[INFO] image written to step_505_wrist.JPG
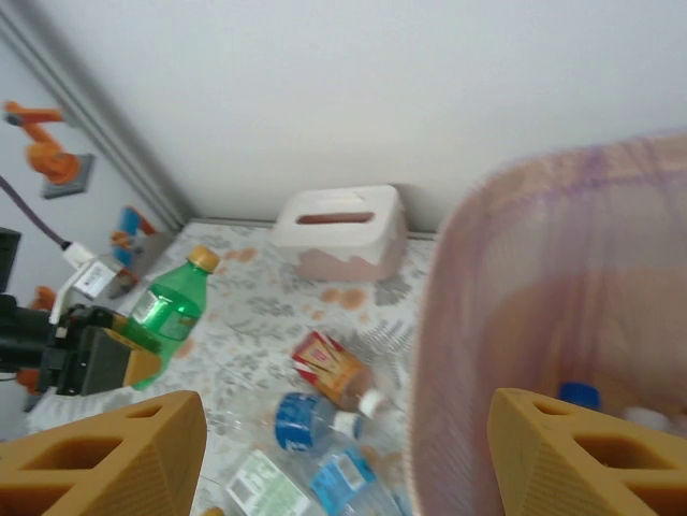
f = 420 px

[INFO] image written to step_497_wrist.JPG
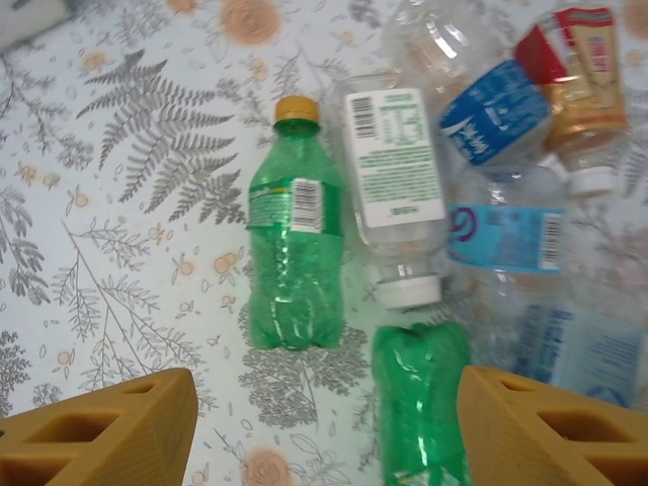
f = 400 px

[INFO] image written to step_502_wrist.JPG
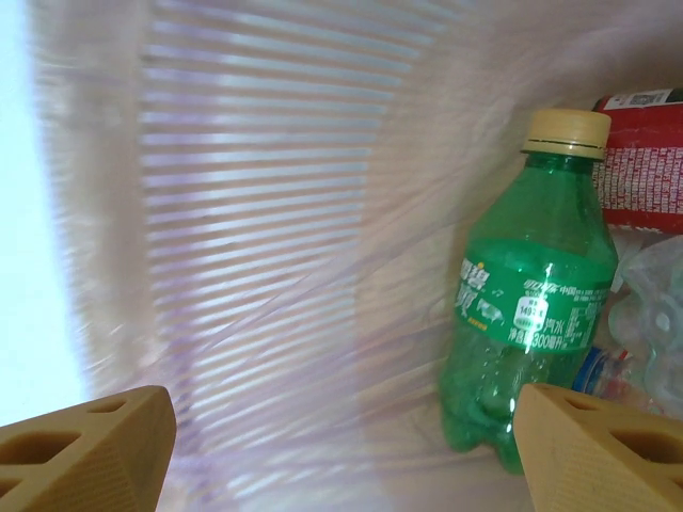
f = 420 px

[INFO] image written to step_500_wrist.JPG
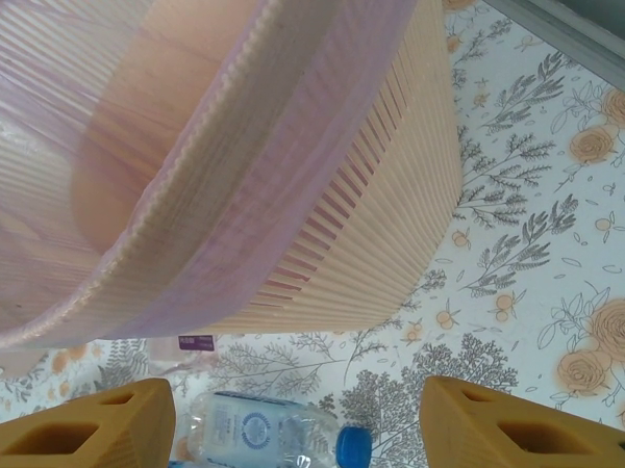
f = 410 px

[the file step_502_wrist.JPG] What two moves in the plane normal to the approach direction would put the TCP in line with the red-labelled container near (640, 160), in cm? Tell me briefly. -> Adjust 12.0 centimetres to the right and 3.2 centimetres up.
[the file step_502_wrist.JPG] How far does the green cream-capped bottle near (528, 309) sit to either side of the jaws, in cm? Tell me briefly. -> Something like 7.3 centimetres to the right.
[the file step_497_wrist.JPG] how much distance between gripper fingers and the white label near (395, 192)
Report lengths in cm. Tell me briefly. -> Around 18.2 centimetres to the white label near (395, 192).
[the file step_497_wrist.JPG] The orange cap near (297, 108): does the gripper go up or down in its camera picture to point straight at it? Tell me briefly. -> Needs to go up.
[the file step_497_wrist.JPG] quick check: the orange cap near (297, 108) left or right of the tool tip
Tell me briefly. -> Hmm, left.
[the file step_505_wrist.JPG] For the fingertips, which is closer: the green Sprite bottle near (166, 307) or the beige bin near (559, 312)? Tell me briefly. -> the beige bin
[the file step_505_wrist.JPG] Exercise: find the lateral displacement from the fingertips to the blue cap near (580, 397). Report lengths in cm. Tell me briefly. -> 18.6 centimetres to the right, approximately.
